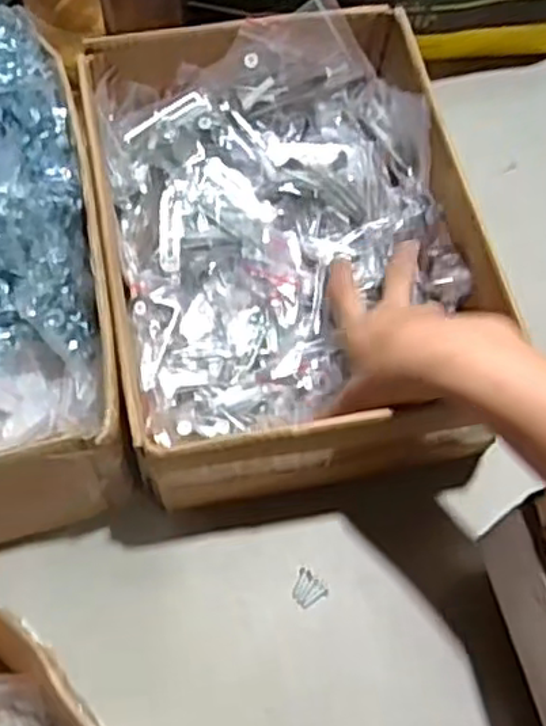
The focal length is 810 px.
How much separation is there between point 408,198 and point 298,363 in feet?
0.490

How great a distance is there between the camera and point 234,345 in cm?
60.0

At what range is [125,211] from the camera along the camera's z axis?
1.961 feet

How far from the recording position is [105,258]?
0.513 metres

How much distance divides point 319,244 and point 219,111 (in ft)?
0.441

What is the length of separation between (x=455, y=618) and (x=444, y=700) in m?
0.053

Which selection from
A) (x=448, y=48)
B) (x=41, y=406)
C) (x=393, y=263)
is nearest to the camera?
(x=41, y=406)

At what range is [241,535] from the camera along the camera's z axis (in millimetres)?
574

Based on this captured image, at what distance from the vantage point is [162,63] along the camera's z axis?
611 mm

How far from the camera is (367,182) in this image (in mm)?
626

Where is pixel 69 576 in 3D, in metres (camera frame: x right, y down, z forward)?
(-0.139, 0.146, 0.543)

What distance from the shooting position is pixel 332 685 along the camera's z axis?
0.537 metres

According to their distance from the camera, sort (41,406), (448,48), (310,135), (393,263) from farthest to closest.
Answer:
(448,48), (310,135), (393,263), (41,406)

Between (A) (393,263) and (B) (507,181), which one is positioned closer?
(A) (393,263)

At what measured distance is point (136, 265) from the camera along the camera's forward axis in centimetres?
60.9

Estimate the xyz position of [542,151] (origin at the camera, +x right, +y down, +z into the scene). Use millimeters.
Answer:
(233, -184, 729)

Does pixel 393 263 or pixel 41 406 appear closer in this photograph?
pixel 41 406

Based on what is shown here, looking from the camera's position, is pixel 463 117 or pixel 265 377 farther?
pixel 463 117

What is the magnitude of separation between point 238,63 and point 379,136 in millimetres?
123

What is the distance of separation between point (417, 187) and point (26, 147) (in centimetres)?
28.7

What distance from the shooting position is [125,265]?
607 millimetres

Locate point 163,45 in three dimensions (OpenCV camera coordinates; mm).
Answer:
(-82, -237, 604)

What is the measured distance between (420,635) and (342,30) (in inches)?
17.20
